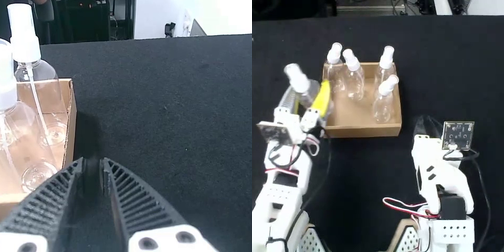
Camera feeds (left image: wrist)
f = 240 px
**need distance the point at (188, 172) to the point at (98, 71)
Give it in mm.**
191 millimetres

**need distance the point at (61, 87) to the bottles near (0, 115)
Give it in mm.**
107 millimetres

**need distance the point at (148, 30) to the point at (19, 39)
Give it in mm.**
1454 millimetres

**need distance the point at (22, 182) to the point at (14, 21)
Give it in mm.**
141 millimetres

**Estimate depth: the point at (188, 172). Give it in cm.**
23.7 centimetres

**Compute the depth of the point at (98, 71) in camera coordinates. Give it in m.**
0.343 metres

